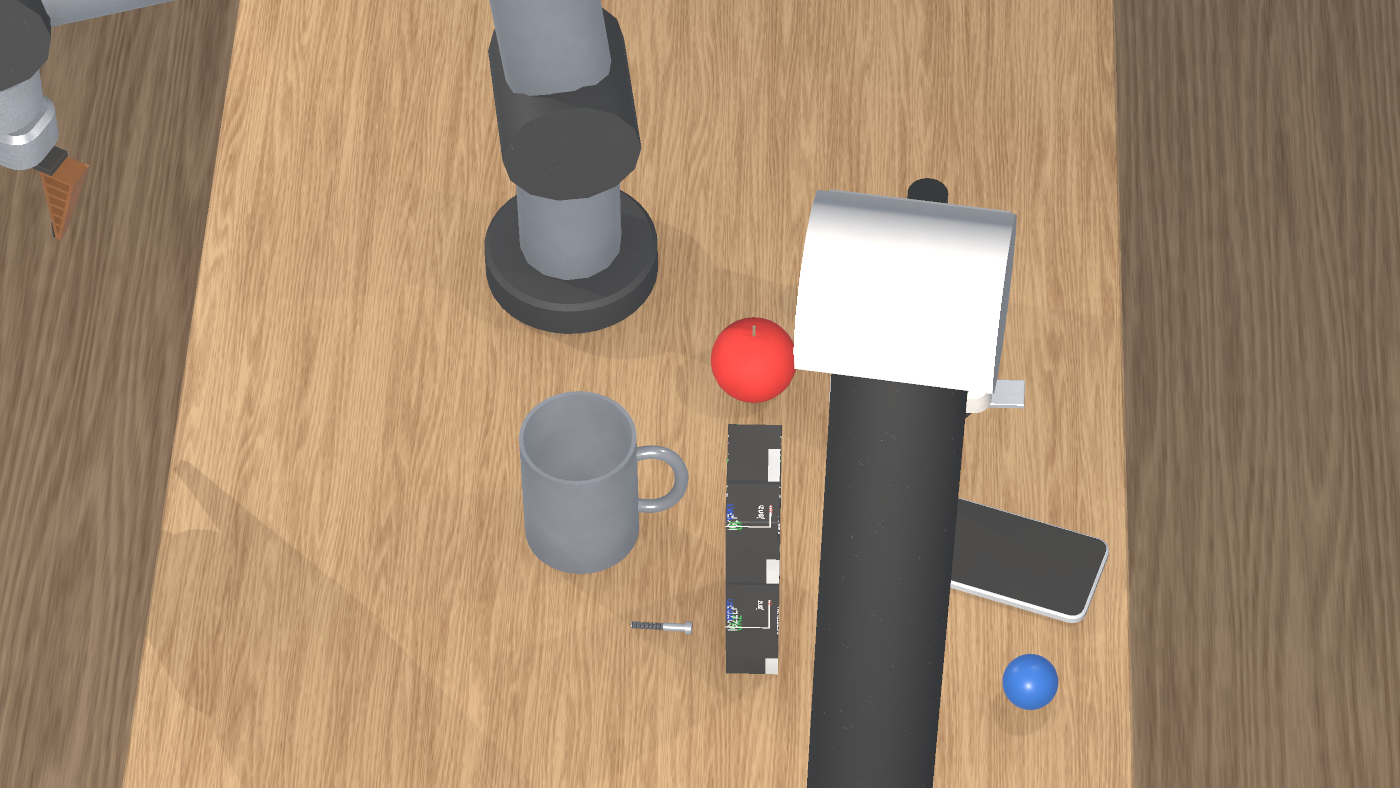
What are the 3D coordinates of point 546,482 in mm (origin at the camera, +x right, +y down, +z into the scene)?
(-109, 63, 3002)

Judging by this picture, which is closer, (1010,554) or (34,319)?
(1010,554)

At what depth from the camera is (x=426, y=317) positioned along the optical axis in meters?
3.229

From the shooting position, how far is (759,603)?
9.693 feet

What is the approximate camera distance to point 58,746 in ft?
12.284

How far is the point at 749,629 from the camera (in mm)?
2980

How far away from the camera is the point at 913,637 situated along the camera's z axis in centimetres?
242.1

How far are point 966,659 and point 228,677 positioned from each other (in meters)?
0.530

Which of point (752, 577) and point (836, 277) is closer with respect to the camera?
point (836, 277)

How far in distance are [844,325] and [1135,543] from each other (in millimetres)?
1660

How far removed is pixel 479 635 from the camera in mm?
3046

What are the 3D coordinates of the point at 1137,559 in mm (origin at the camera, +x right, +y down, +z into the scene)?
(401, 152, 3862)

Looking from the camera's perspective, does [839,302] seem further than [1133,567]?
No

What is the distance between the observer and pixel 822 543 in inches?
94.85

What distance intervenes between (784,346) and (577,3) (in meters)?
0.327

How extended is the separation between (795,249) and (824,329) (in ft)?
3.325

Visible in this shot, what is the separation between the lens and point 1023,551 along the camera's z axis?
307.9cm
